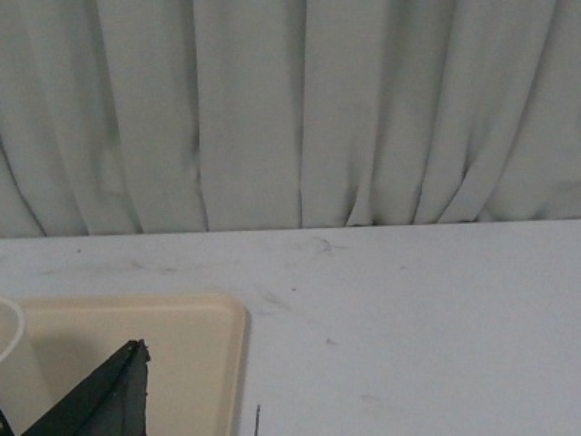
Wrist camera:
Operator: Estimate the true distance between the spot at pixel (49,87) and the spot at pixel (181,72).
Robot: 0.113 meters
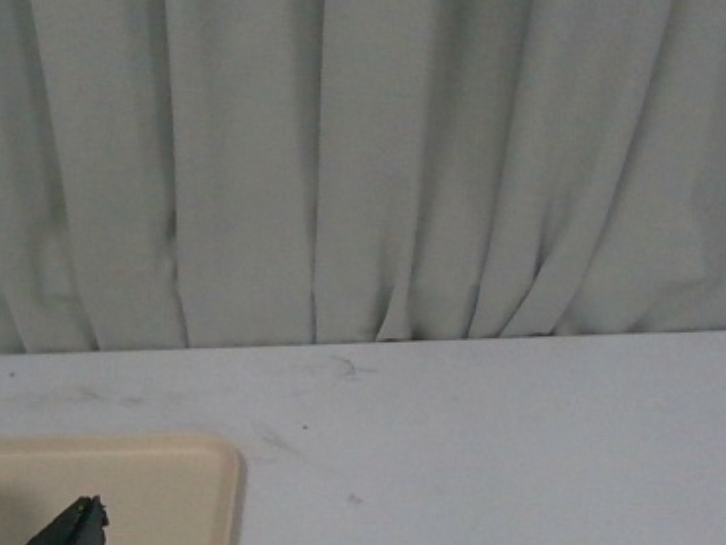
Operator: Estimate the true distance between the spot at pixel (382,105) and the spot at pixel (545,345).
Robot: 0.241 meters
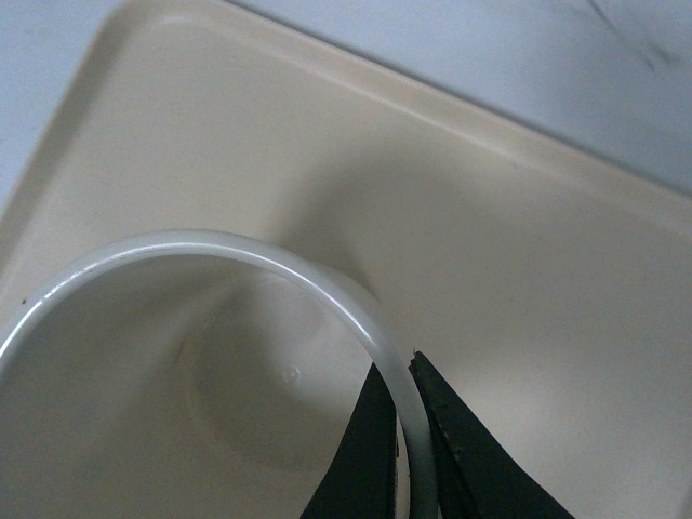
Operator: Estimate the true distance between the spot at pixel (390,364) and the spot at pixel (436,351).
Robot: 0.093 meters
